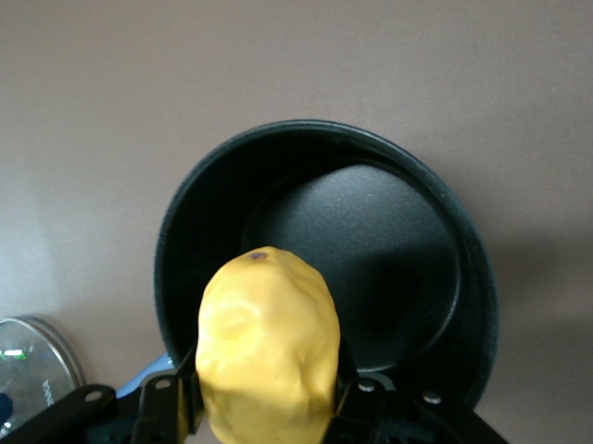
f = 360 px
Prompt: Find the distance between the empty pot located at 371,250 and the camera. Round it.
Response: 20 cm

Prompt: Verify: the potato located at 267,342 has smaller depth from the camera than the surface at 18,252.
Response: Yes

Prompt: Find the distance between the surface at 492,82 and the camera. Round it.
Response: 20 cm

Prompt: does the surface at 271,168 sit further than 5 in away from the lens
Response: Yes

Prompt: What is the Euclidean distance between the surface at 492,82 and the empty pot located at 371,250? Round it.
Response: 12 cm

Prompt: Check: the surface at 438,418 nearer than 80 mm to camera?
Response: No

